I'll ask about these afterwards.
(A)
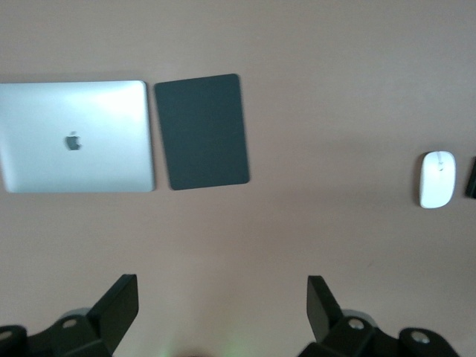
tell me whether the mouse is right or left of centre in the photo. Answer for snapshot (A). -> Right.
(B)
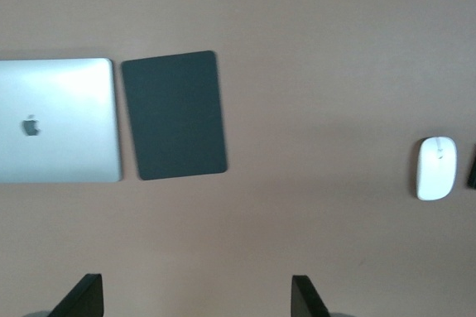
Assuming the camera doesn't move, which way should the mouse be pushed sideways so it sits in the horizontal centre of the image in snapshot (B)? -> Left.
